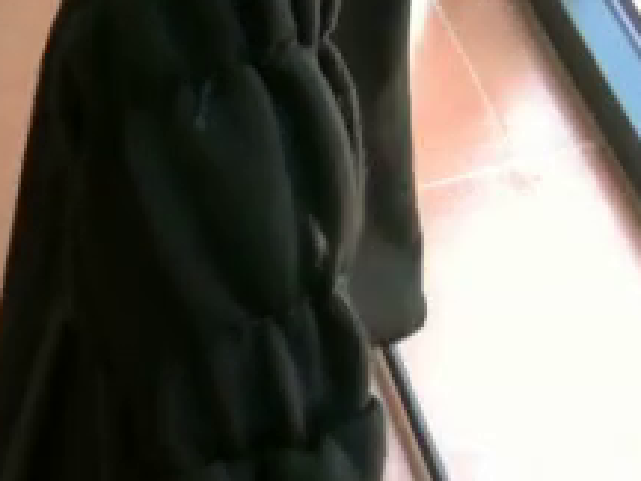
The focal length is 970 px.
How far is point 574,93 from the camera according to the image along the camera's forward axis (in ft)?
4.868

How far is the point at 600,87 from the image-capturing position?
1.488 meters

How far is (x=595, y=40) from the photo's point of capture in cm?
151.1

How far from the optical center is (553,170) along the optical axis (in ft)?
4.645

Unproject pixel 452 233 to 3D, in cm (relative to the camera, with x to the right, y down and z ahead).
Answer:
(16.5, -0.6, 134.9)

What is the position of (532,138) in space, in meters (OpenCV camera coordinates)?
(0.276, -0.134, 1.435)

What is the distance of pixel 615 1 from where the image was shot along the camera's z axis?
5.200 feet

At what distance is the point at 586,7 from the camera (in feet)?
5.044

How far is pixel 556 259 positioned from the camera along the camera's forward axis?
1352 mm

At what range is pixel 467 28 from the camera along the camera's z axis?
1510 millimetres

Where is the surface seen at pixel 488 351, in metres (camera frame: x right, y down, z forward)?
(0.203, 0.143, 1.277)

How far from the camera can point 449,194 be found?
137.5 centimetres
